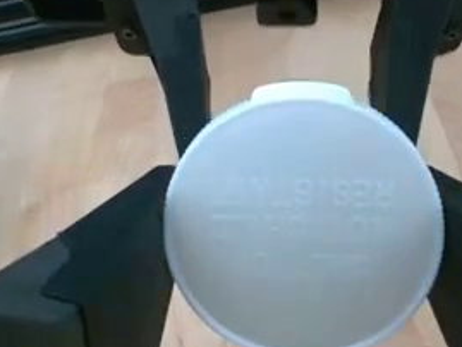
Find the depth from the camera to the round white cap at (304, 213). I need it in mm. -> 85 millimetres from the camera.
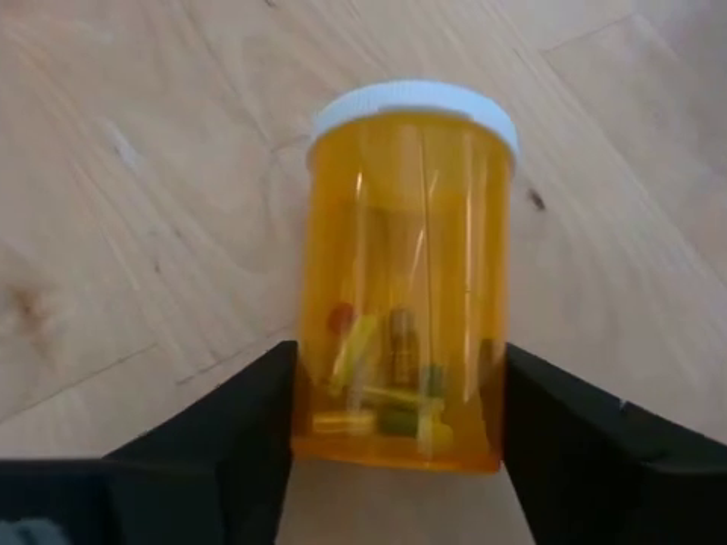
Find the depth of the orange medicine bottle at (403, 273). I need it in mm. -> 85 millimetres from the camera.
